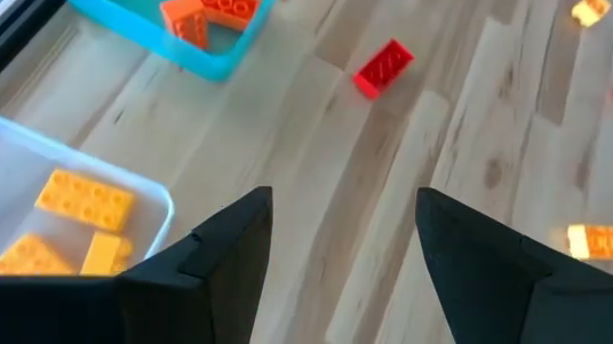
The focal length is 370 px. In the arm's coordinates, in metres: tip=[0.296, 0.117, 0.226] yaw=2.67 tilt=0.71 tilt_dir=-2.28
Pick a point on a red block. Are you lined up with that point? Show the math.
Red block: pixel (374, 79)
Spot straight below the gripper: (276, 250)
Gap right in the image ≈ 0.095 m
Gap up in the image ≈ 0.170 m
Image right, in the arm's axes = (cos(yaw), sin(yaw)) = (cos(2.67), sin(2.67)) = (-0.891, 0.454)
Image up, in the arm's axes = (-sin(yaw), cos(yaw)) = (-0.454, -0.891)
Move = gap right · image right + gap up · image up = 0.095 · (-0.891, 0.454) + 0.170 · (-0.454, -0.891) = (-0.162, -0.108) m
New position = tip + move = (0.296, 0.117) + (-0.162, -0.108) = (0.134, 0.009) m
Length of the move = √((-0.162)² + (-0.108)²) = 0.195 m
Lined up (within 0.02 m)? 0.195 ≥ 0.02, so no
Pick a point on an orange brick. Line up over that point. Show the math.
Orange brick: pixel (231, 6)
Spot straight below the gripper: (276, 250)
Gap right in the image ≈ -0.055 m
Gap up in the image ≈ 0.233 m
Image right, in the arm's axes = (cos(yaw), sin(yaw)) = (cos(2.67), sin(2.67)) = (-0.891, 0.454)
Image up, in the arm's axes = (-sin(yaw), cos(yaw)) = (-0.454, -0.891)
Move = gap right · image right + gap up · image up = -0.055 · (-0.891, 0.454) + 0.233 · (-0.454, -0.891) = (-0.057, -0.233) m
New position = tip + move = (0.296, 0.117) + (-0.057, -0.233) = (0.239, -0.116) m
Length of the move = √((-0.057)² + (-0.233)²) = 0.240 m
Already lined up (within 0.02 m)? 0.240 ≥ 0.02, so no
